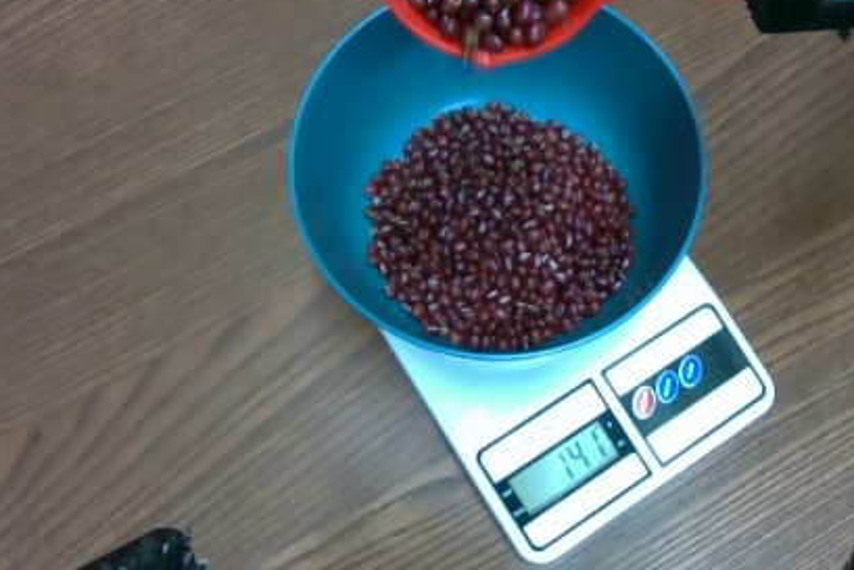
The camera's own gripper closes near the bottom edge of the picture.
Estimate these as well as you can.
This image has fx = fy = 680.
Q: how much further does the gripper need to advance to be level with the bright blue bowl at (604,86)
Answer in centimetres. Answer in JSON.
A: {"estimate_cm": 26.6}
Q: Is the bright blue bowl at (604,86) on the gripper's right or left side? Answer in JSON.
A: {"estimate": "right"}
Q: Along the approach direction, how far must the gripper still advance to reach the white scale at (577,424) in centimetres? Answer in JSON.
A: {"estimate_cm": 20.4}
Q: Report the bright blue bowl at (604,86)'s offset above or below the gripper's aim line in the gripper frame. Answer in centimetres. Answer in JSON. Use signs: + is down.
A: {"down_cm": -3.4}
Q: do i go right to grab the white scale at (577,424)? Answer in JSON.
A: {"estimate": true}
